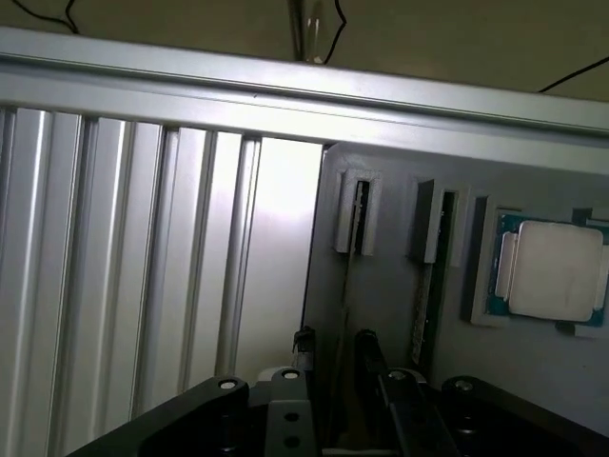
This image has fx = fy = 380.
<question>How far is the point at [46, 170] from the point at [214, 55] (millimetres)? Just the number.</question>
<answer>99</answer>
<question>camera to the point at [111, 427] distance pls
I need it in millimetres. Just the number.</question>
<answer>183</answer>
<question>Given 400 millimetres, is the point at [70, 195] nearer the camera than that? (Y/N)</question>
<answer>Y</answer>
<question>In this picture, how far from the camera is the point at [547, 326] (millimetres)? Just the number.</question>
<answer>176</answer>
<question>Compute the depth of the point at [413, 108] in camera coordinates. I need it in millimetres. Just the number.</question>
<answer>180</answer>
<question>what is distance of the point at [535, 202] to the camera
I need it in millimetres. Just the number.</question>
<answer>174</answer>
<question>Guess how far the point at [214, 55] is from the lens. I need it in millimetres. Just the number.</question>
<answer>177</answer>
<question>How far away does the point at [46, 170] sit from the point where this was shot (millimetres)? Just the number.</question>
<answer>179</answer>
